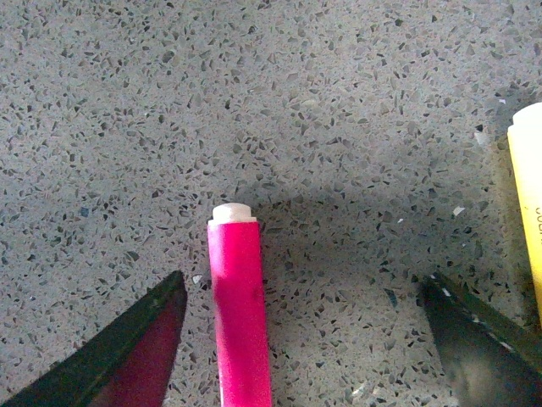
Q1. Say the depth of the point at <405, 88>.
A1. 4.0 in

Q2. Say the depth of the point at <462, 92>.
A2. 3.9 in

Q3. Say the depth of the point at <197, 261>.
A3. 4.3 in

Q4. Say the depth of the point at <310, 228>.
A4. 4.1 in

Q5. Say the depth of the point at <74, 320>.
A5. 4.6 in

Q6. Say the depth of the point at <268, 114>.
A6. 4.3 in

